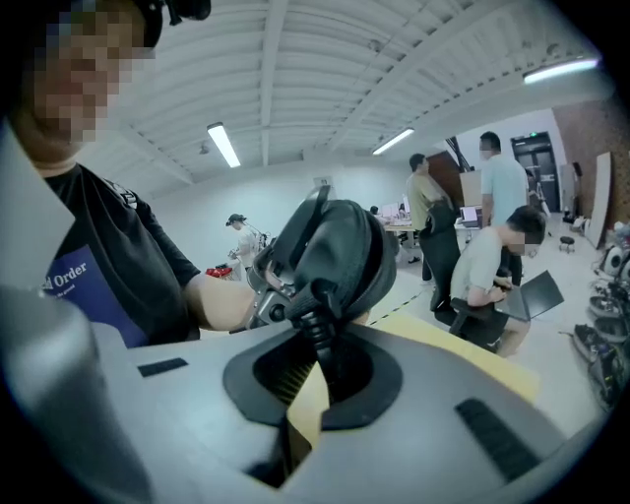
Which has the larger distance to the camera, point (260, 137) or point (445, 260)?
point (260, 137)
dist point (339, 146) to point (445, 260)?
3.74 m
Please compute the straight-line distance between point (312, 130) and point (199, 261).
3.81 m
